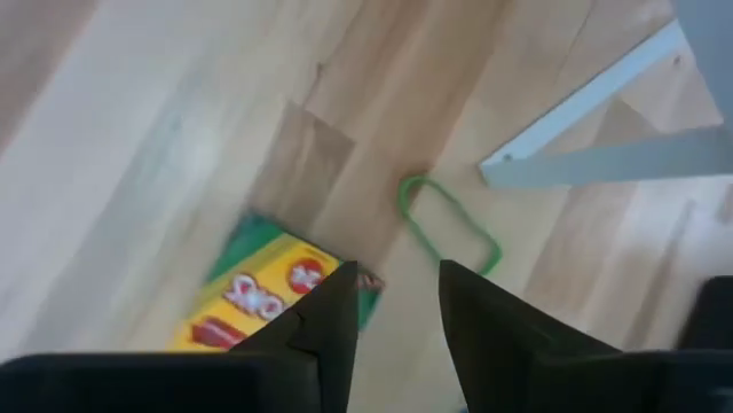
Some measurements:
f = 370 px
Judging by the wrist camera, the tool tip reaches alignment with the crayon box at pixel (258, 304) by moving down.
The gripper's remaining advance to be level with the crayon box at pixel (258, 304) is 0.052 m.
The lateral move that lines the hand up with the crayon box at pixel (258, 304) is 0.062 m to the left.
